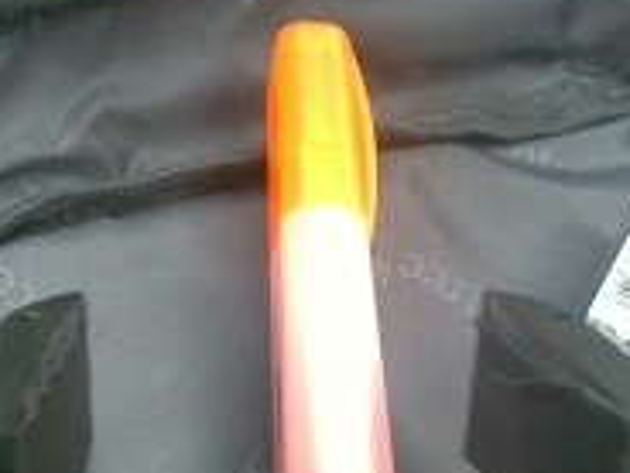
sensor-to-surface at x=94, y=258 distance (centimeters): 14.1
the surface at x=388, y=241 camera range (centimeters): 14.9
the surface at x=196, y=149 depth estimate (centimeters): 15.7
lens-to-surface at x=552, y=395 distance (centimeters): 7.9
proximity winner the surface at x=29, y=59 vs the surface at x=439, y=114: surface at x=29, y=59
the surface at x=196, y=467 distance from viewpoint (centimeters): 12.2
